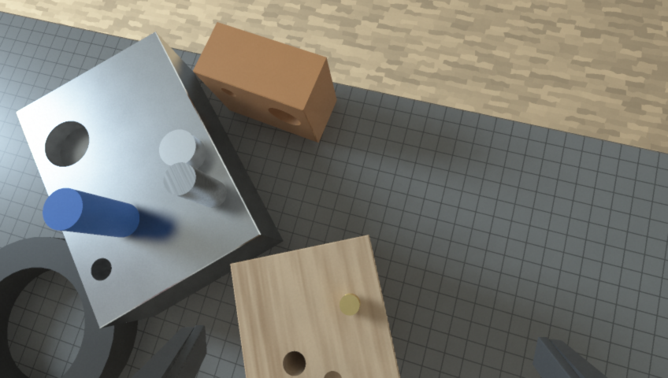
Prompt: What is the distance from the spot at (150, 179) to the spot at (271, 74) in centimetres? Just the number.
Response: 9

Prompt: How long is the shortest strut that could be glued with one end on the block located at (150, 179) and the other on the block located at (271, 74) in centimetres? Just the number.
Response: 1

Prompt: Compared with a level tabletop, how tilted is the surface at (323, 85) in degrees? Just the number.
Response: 90

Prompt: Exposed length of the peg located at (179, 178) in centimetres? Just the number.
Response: 4

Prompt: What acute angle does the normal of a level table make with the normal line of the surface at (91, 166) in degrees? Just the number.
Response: 0

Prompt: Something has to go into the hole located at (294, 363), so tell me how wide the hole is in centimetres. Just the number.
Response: 1

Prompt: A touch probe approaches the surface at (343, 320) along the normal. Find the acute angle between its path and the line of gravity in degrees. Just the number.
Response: 0

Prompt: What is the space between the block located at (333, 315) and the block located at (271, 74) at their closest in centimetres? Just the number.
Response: 8

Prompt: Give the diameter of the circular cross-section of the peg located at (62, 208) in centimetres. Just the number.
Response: 2

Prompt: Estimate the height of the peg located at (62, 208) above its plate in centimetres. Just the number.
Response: 4

